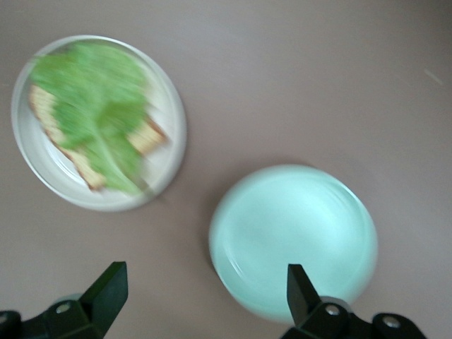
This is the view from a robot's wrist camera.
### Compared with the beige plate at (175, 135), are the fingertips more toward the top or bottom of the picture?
bottom

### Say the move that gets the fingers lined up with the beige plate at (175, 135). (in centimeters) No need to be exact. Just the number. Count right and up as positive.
-5, +8

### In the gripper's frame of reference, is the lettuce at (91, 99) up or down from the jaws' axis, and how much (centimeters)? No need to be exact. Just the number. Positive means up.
+12

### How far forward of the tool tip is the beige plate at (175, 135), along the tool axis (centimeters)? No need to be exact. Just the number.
17

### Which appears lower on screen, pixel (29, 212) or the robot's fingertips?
the robot's fingertips

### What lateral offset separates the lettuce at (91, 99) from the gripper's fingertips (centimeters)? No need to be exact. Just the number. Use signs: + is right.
-14

